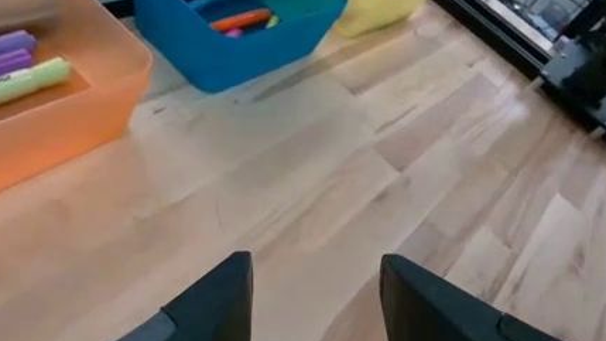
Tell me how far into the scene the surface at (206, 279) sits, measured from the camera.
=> About 86 mm.
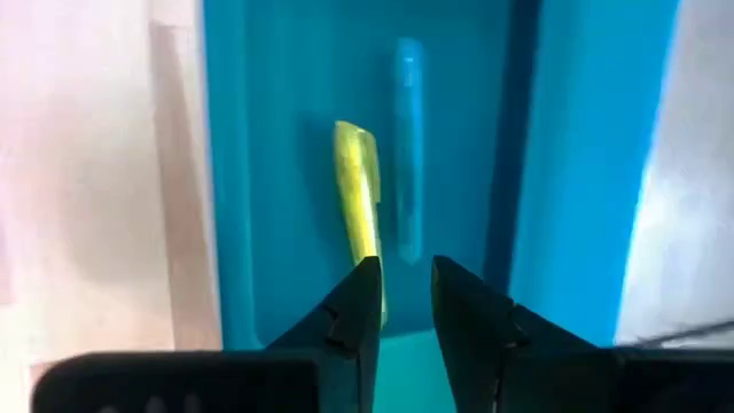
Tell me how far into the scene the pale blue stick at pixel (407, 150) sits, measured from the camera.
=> About 160 mm.
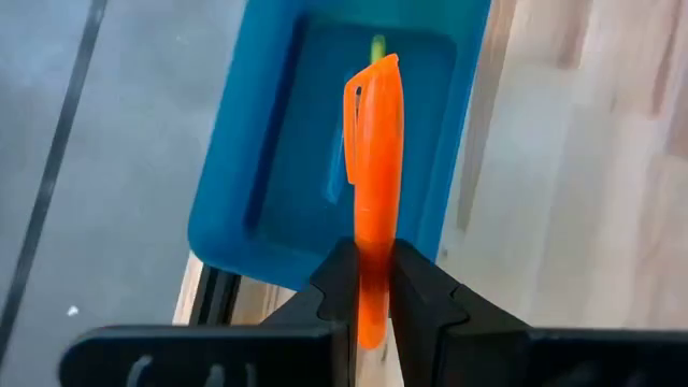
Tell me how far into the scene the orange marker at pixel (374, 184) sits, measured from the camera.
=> About 88 mm.
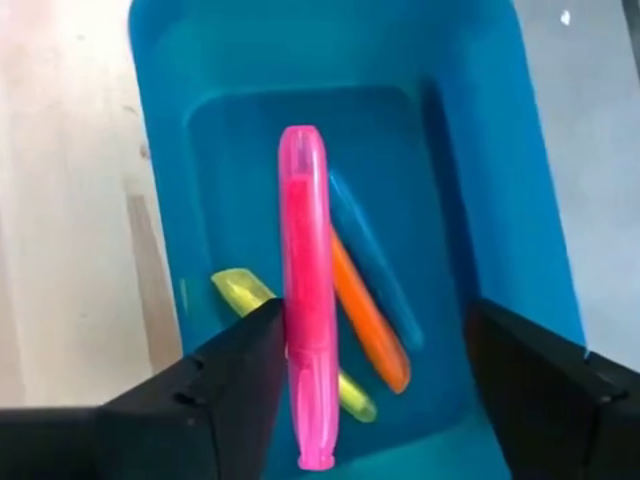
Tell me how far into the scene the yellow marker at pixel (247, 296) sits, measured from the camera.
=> About 172 mm.
